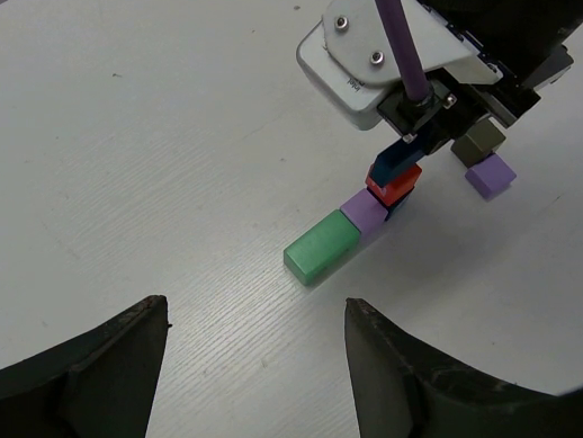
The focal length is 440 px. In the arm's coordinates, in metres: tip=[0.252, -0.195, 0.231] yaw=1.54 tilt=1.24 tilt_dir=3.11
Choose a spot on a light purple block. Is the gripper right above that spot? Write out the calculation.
Light purple block: pixel (492, 175)
Spot straight below the gripper: (265, 373)
Gap right in the image ≈ 0.200 m
Gap up in the image ≈ 0.169 m
Image right, in the arm's axes = (cos(yaw), sin(yaw)) = (cos(1.54), sin(1.54)) = (0.031, 1.000)
Image up, in the arm's axes = (-sin(yaw), cos(yaw)) = (-1.000, 0.031)
Move = gap right × image right + gap up × image up = 0.200 × (0.031, 1.000) + 0.169 × (-1.000, 0.031) = (-0.163, 0.205) m
Target = tip + move = (0.252, -0.195) + (-0.163, 0.205) = (0.089, 0.010) m
Distance to move = √((-0.163)² + 0.205²) = 0.262 m
Lined up (within 0.02 m)? 0.262 ≥ 0.02, so no
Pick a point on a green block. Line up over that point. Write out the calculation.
Green block: pixel (334, 235)
Spot straight below the gripper: (265, 373)
Gap right in the image ≈ 0.057 m
Gap up in the image ≈ 0.107 m
Image right, in the arm's axes = (cos(yaw), sin(yaw)) = (cos(1.54), sin(1.54)) = (0.031, 1.000)
Image up, in the arm's axes = (-sin(yaw), cos(yaw)) = (-1.000, 0.031)
Move = gap right × image right + gap up × image up = 0.057 × (0.031, 1.000) + 0.107 × (-1.000, 0.031) = (-0.105, 0.060) m
Target = tip + move = (0.252, -0.195) + (-0.105, 0.060) = (0.147, -0.135) m
Distance to move = √((-0.105)² + 0.060²) = 0.121 m
Lined up already (within 0.02 m)? 0.121 ≥ 0.02, so no
